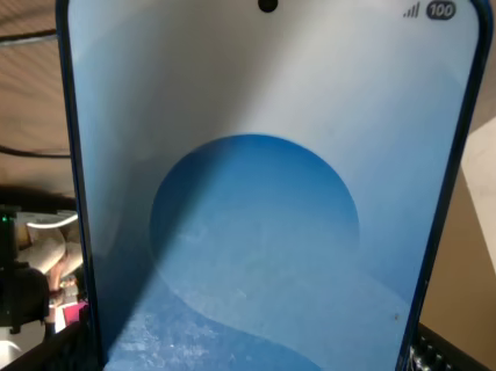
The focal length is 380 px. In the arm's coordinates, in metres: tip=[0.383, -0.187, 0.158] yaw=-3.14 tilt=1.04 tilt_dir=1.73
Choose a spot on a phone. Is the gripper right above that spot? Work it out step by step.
Phone: at (271, 111)
Where the gripper would land: (245, 342)
Error right in the image ~ 0.017 m
Error up in the image ~ 0.031 m
Image right, in the arm's axes = (cos(yaw), sin(yaw)) = (cos(-3.14), sin(-3.14)) = (-1.000, -0.002)
Image up, in the arm's axes = (-sin(yaw), cos(yaw)) = (0.002, -1.000)
Move = error right * image right + error up * image up = 0.017 * (-1.000, -0.002) + 0.031 * (0.002, -1.000) = (-0.017, -0.031) m
Goal = tip + move = (0.383, -0.187) + (-0.017, -0.031) = (0.366, -0.218) m
Distance to move = sqrt((-0.017)**2 + (-0.031)**2) = 0.035 m
Lined up (within 0.02 m)? 0.035 >= 0.02, so no
